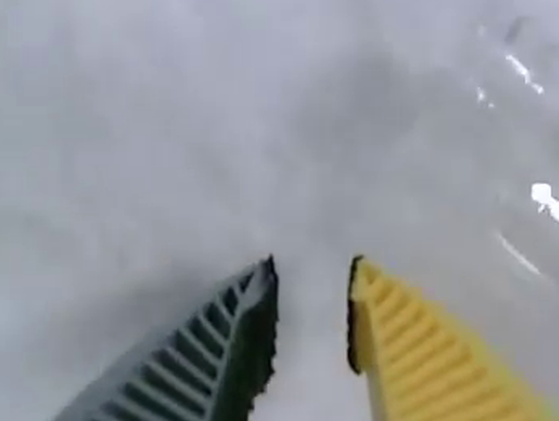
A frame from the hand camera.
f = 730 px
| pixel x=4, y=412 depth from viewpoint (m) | 0.138 |
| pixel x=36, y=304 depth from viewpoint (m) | 0.137 |
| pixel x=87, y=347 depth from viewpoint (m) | 0.137 |
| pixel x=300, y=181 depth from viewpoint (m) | 0.136 |
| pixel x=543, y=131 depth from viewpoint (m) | 0.136 |
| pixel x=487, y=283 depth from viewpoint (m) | 0.137 |
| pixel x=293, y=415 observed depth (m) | 0.139 |
